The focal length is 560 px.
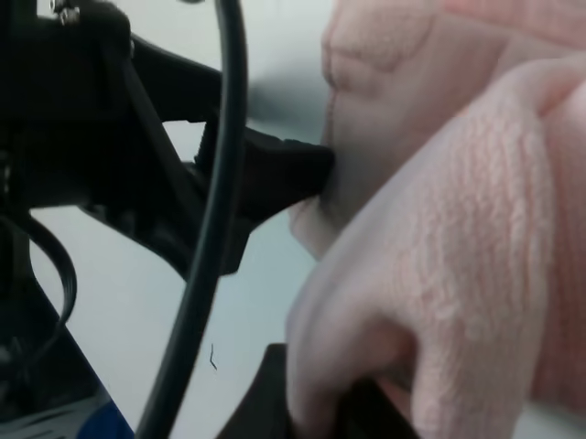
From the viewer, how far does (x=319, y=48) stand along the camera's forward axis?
225mm

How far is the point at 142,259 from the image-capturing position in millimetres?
365

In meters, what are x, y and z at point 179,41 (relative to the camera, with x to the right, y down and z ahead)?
(-0.061, -0.094, 0.293)

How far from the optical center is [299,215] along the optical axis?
0.234 m

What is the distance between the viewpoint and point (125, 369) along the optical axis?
41.6 cm

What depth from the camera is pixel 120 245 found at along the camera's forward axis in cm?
38.6

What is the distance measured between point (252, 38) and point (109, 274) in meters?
0.227

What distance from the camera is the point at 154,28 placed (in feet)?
1.002

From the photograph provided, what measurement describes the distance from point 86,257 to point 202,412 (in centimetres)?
15.8

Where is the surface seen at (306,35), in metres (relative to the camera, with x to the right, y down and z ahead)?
(0.004, -0.077, 0.229)

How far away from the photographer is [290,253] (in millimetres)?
258

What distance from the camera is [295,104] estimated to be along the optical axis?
24.0 cm

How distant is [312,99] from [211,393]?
195mm

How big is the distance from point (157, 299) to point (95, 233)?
8.4 centimetres

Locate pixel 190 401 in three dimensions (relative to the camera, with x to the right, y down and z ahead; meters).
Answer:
(-0.067, 0.114, 0.357)

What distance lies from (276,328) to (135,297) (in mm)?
143

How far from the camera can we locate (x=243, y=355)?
0.305m

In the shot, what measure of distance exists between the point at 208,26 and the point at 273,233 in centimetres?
10.7
